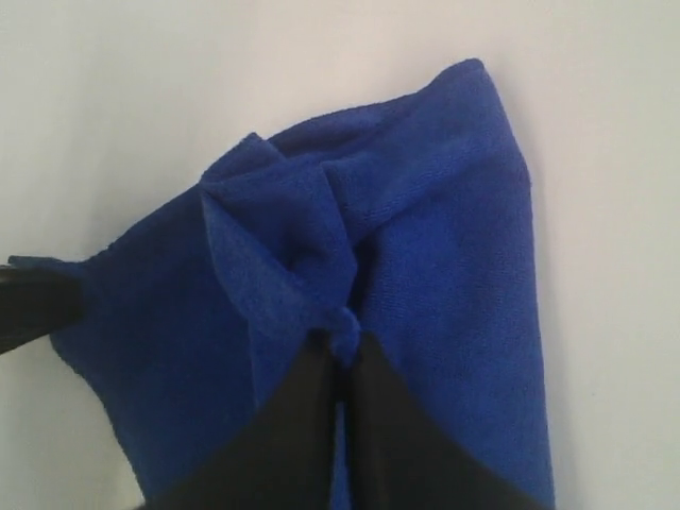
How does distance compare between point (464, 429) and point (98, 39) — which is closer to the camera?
point (464, 429)

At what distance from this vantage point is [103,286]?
0.820 ft

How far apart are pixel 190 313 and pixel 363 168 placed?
0.105 meters

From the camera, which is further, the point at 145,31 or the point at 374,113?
the point at 145,31

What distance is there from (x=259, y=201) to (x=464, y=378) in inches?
4.08

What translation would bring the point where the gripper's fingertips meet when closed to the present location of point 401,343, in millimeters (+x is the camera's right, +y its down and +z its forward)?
(25, 12, 85)

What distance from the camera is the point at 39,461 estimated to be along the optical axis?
267 millimetres

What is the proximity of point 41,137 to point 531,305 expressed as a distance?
0.266m

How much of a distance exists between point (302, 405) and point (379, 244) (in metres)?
0.133

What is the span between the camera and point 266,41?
0.262 meters

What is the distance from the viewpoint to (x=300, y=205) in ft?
0.664

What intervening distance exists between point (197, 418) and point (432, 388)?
10.5cm

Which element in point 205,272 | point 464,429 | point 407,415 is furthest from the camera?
point 205,272

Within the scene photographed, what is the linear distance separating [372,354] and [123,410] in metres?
0.185

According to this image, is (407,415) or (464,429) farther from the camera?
(464,429)

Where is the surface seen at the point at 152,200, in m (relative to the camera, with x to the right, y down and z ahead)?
(-0.095, -0.017, 0.267)

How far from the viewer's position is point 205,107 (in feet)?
0.873

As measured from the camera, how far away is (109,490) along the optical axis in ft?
0.832

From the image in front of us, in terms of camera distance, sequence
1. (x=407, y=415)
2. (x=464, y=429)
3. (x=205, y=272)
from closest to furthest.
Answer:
1. (x=407, y=415)
2. (x=464, y=429)
3. (x=205, y=272)

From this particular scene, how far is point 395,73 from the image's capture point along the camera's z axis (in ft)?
0.795

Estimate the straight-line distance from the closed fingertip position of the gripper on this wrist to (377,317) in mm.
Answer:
88

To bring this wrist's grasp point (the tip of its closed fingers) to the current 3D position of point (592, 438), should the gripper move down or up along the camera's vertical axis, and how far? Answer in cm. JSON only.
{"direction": "down", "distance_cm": 4.7}

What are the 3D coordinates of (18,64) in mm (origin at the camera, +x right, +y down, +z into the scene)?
(-183, -97, 302)

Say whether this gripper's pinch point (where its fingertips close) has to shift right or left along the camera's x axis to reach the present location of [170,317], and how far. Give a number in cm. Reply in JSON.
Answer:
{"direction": "left", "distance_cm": 7.8}

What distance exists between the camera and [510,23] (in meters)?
0.232

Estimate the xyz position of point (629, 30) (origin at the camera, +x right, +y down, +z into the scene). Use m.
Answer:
(0.120, -0.084, 0.218)

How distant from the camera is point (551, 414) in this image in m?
0.208
